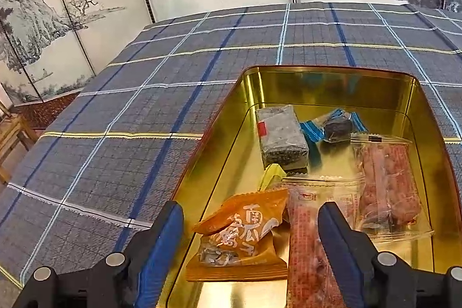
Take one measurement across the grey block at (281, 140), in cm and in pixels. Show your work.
Physical span ≈ 3.6 cm
Edges: (260, 144), (304, 137)
Apparent span = √((304 − 260)² + (144 − 137)²) = 45 px
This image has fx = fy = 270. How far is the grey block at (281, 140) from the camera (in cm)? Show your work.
Distance = focal length × physical span ÷ apparent span = 270 × 3.6 ÷ 45 = 21.6 cm
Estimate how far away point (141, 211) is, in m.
0.21
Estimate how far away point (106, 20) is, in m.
0.90
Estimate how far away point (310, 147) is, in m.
0.24
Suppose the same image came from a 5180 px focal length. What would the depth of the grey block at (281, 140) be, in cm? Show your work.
Distance = focal length × physical span ÷ apparent span = 5180 × 3.6 ÷ 45 = 414.4 cm
